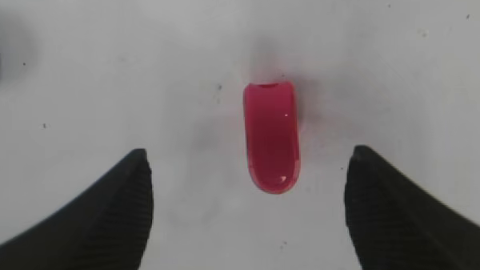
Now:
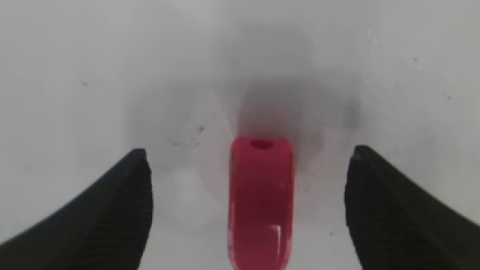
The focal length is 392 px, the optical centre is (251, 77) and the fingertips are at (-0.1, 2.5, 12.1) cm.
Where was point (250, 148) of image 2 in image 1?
[258, 89]
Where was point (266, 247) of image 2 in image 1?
[279, 163]
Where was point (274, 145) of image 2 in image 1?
[278, 85]
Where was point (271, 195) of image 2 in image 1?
[278, 125]
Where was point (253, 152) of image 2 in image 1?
[261, 91]
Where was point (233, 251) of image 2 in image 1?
[252, 167]
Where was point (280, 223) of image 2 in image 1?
[287, 142]
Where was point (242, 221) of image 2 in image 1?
[257, 144]
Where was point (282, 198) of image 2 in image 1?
[288, 123]
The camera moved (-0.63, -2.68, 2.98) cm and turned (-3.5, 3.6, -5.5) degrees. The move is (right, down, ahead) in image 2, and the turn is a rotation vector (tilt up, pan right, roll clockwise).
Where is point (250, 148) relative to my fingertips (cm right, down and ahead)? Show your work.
In image 1: (258, 89)
Lens distortion: small
Corrected for the turn = (258, 89) rotated by (3.5, -3.6, 5.5) degrees = (233, 65)
Disparity in y = 65 - 148 = -83 px
Pixels from centre = 65 - 77 = -12 px
Depth = (focal length × move down - pixels from centre × move ahead) / disparity = (392 × (-2.68) - (-12) × 2.98) / (-83) = (-1050.56 - (-35.76)) / (-83) = -1014.8 / (-83) = 12.2 cm
Right of the camera = (x - centre x) × depth / focal length = (250 - 251) × 12.2 / 392 = 0.0 cm
Down from the camera = (y - centre y) × depth / focal length = (148 - 77) × 12.2 / 392 = 2.2 cm
From the fingertips = (right, down, depth) - fingertips = (0.0, 2.2, 12.2) - (-0.1, 2.5, 12.1) = (0.1, -0.3, 0.1) cm
Between the fingers? yes
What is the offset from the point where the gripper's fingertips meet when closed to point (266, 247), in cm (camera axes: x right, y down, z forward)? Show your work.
In image 1: (279, 163)
Lens distortion: small
Corrected for the turn = (279, 163) rotated by (3.5, -3.6, 5.5) degrees = (247, 139)
Disparity in y = 139 - 247 = -108 px
Pixels from centre = 139 - 77 = 62 px
Depth = (focal length × move down - pixels from centre × move ahead) / disparity = (392 × (-2.68) - 62 × 2.98) / (-108) = (-1050.56 - 184.76) / (-108) = -1235.32 / (-108) = 11.4 cm
Right of the camera = (x - centre x) × depth / focal length = (266 - 251) × 11.4 / 392 = 0.4 cm
Down from the camera = (y - centre y) × depth / focal length = (247 - 77) × 11.4 / 392 = 4.9 cm
From the fingertips = (right, down, depth) - fingertips = (0.4, 4.9, 11.4) - (-0.1, 2.5, 12.1) = (0.5, 2.4, -0.7) cm
Between the fingers? no
